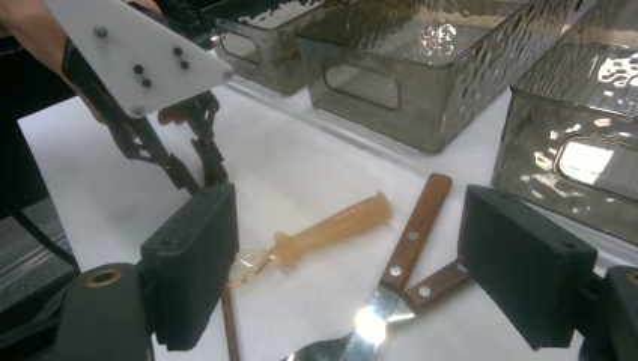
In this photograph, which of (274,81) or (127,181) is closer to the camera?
(127,181)

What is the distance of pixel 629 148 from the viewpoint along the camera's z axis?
6.08 inches

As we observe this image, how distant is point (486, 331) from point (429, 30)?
15.36 inches

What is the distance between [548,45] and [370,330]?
363 mm

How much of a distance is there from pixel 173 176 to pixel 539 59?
0.258 metres

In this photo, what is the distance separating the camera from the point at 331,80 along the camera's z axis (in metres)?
0.298

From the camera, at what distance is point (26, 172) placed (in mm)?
1128

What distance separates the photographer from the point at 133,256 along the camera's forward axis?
24.0cm

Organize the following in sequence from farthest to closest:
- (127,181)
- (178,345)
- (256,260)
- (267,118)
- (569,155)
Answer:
(267,118)
(127,181)
(256,260)
(569,155)
(178,345)

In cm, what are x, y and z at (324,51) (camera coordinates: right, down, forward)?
(0.5, -11.0, 28.0)

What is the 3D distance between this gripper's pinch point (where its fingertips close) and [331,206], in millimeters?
131

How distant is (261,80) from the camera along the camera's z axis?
391 mm

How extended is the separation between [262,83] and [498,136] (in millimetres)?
261

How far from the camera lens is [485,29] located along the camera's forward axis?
41.6 centimetres

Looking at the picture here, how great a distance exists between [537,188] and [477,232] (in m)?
0.143

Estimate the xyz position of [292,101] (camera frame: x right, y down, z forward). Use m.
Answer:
(-0.029, -0.087, 0.362)

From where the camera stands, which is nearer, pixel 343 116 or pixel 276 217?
pixel 276 217

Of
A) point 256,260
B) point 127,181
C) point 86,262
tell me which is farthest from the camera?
point 127,181

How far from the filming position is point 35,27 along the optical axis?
18.9 cm

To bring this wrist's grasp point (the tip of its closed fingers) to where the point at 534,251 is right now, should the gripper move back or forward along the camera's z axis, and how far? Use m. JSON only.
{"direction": "back", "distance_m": 0.040}

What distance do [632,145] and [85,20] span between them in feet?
0.880

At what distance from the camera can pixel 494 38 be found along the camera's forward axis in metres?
0.243

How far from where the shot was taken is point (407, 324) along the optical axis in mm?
175

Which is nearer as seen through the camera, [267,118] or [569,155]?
[569,155]

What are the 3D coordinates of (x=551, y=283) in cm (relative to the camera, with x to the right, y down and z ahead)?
(4.9, 2.2, 6.8)

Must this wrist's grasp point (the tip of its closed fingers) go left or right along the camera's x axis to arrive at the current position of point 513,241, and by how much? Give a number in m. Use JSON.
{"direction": "right", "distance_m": 0.039}

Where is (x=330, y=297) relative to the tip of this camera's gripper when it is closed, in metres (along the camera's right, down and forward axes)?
(-0.002, 0.062, 0.080)
